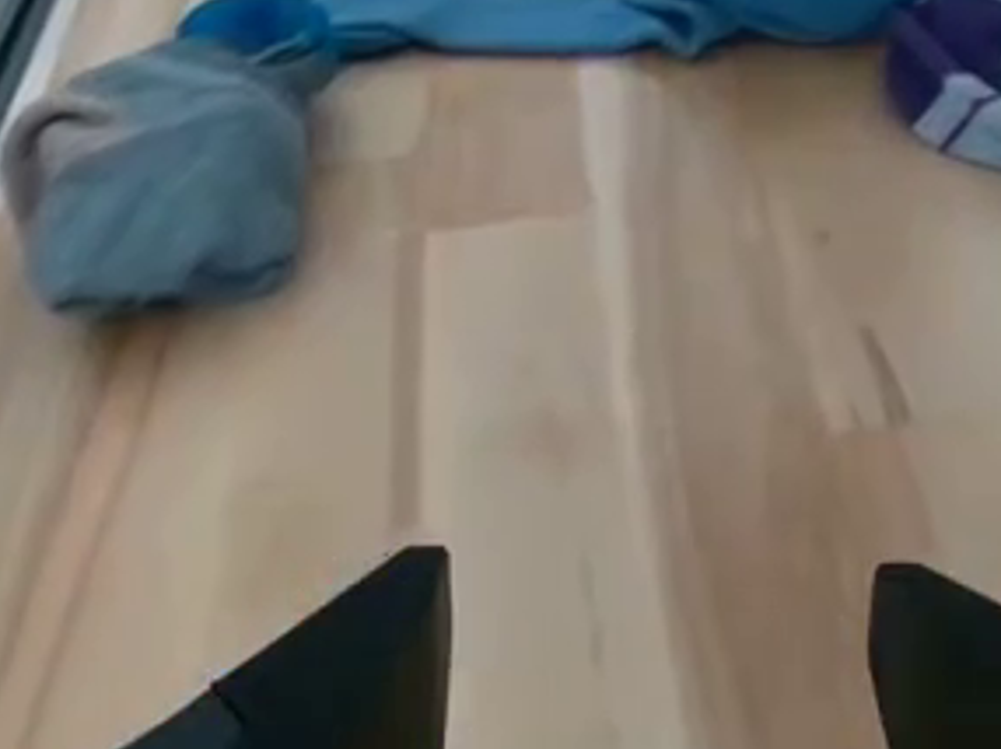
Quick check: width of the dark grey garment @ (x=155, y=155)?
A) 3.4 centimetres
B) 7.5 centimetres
B) 7.5 centimetres
